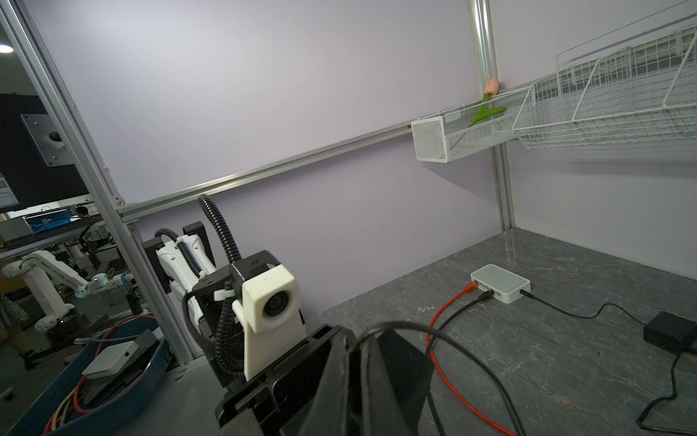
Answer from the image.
the white switch at (499,283) observed depth	21in
sensor-to-pixel (154,368) distance	22in
pixel (233,420) vs pixel (287,114) nearer	pixel (233,420)
